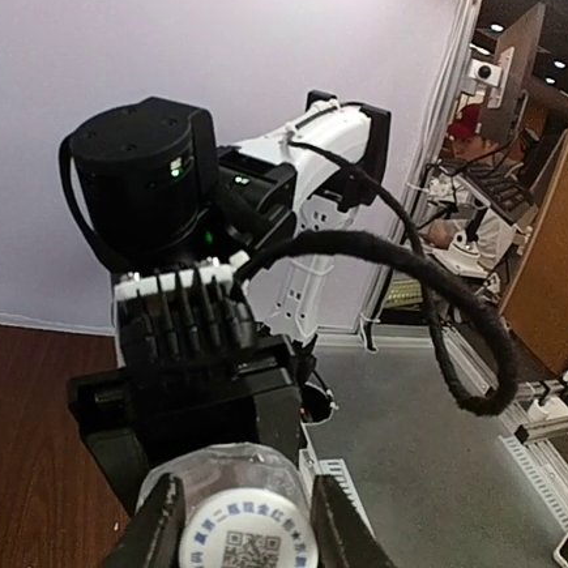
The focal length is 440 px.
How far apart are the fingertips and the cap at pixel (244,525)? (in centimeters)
Distance is 1.6 cm.
